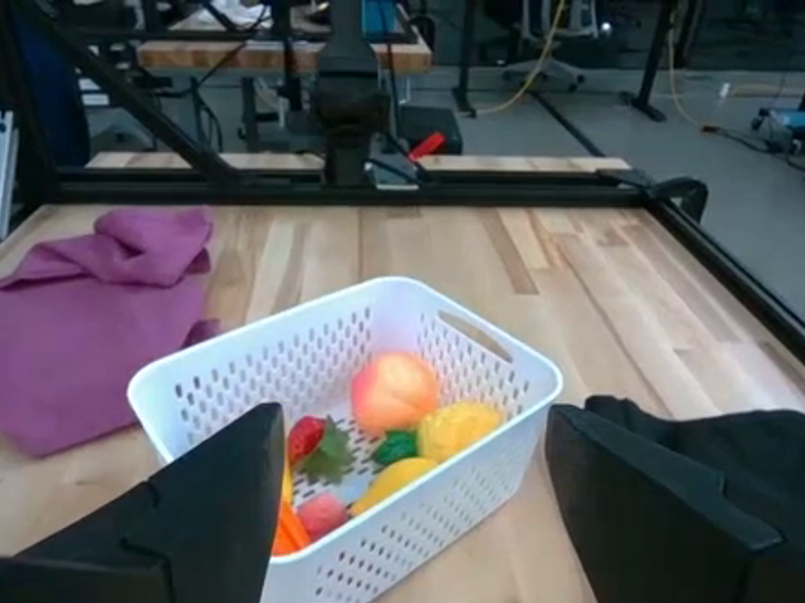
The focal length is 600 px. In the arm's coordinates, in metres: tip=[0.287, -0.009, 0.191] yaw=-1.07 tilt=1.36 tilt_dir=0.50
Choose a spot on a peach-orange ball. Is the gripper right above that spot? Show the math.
Peach-orange ball: at (393, 389)
Where the gripper would land: below the image
Gap right in the image ≈ 0.002 m
Gap up in the image ≈ 0.206 m
Image right, in the arm's axes = (cos(yaw), sin(yaw)) = (cos(-1.07), sin(-1.07)) = (0.480, -0.877)
Image up, in the arm's axes = (-sin(yaw), cos(yaw)) = (0.877, 0.480)
Move = gap right * image right + gap up * image up = 0.002 * (0.480, -0.877) + 0.206 * (0.877, 0.480) = (0.182, 0.097) m
Target = tip + move = (0.287, -0.009) + (0.182, 0.097) = (0.469, 0.088) m
Distance to move = sqrt(0.182^2 + 0.097^2) = 0.206 m
Lined up (within 0.02 m)? 0.206 >= 0.02, so no
